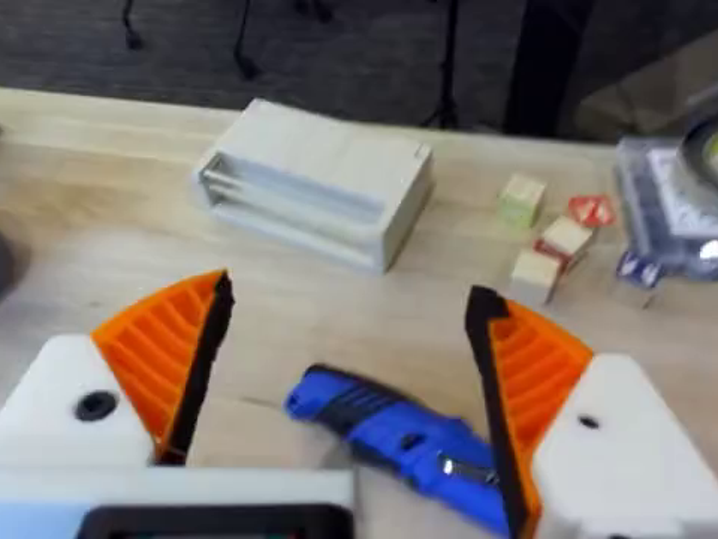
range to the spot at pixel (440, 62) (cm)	205
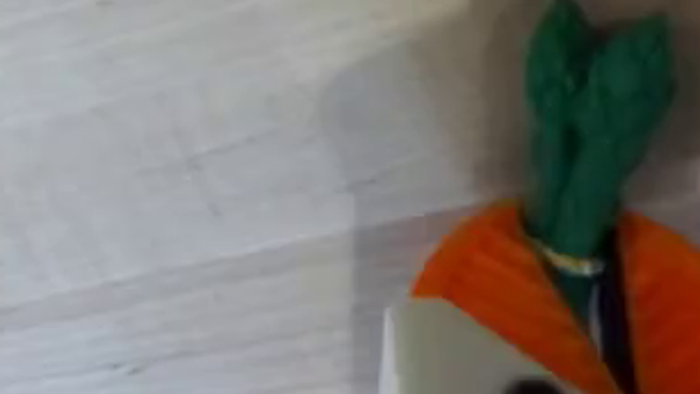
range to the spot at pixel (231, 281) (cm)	22
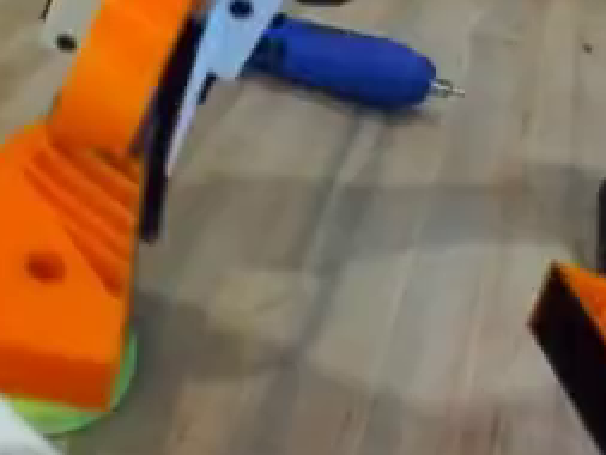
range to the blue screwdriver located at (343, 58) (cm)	63
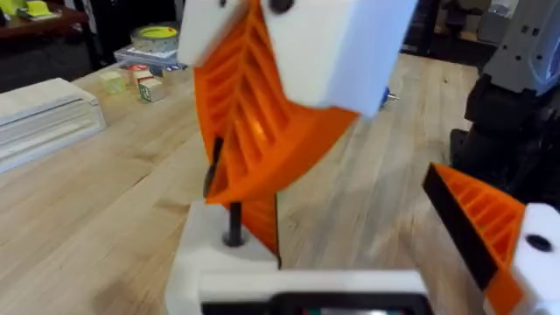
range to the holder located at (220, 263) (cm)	12
